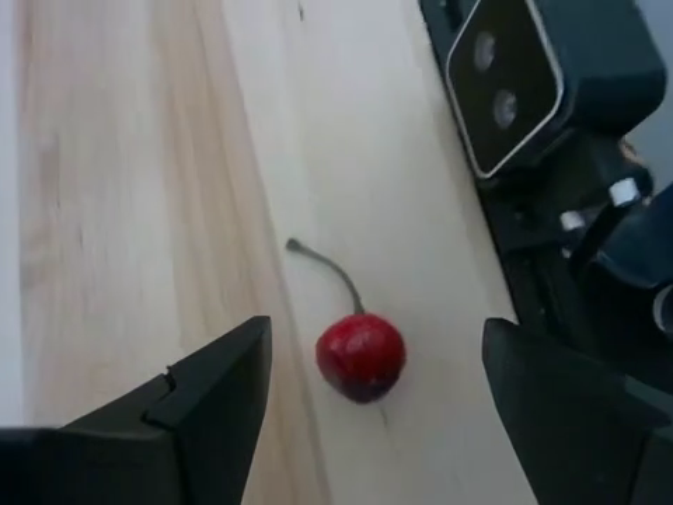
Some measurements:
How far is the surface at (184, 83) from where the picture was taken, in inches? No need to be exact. 6
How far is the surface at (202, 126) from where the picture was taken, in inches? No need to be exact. 6
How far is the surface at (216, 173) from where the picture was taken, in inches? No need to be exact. 6
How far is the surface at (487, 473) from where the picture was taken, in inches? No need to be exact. 5
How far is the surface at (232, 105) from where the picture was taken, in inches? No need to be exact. 6
